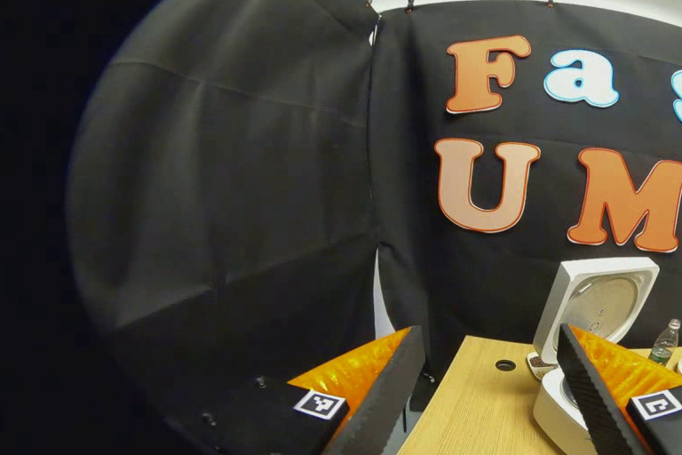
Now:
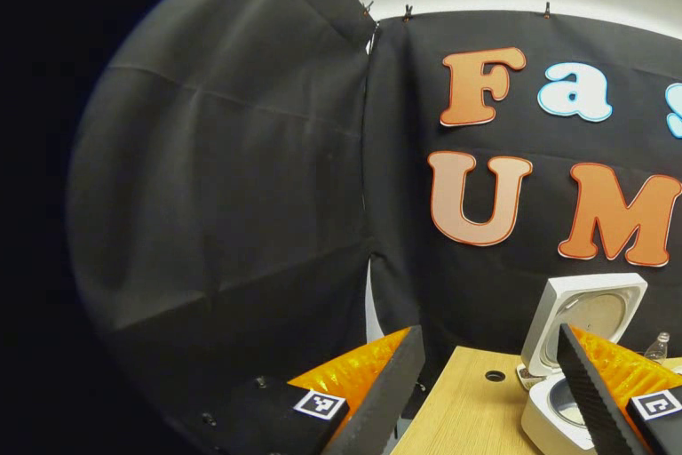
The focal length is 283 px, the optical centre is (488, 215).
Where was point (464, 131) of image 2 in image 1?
[471, 118]
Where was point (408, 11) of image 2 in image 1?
[411, 2]
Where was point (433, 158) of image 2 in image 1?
[440, 145]
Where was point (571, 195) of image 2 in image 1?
[579, 181]
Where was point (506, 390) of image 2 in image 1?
[517, 379]
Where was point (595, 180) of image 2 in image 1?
[603, 166]
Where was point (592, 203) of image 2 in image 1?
[601, 188]
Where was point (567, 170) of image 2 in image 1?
[574, 155]
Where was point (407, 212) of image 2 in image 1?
[414, 201]
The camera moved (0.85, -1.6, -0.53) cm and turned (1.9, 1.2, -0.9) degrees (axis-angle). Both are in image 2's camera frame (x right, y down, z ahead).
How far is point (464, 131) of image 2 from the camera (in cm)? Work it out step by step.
Match in image 1: (471, 118)
Lens distortion: too large to triangulate
Depth by eye ≈ 86.6 cm
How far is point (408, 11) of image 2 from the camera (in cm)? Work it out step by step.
Match in image 1: (411, 2)
Lens distortion: too large to triangulate
Depth by eye ≈ 87.1 cm
